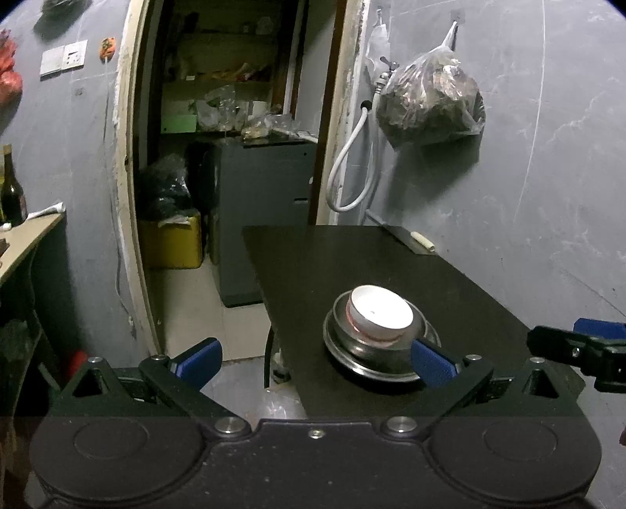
Comparing the steel plate at pixel (352, 362) and the open doorway at pixel (235, 157), the more distant object is the open doorway.
Given the black table at pixel (352, 259) and the white bowl at pixel (380, 313), the farther one from the lens is the black table.
The camera sees the white hose at pixel (333, 174) at a depth of 34 inches.
Checking the knife at pixel (407, 239) against the steel bowl at pixel (376, 345), the one with less depth is the steel bowl.
Point (292, 275) and point (216, 270) differ in depth, and the closer of them is point (292, 275).
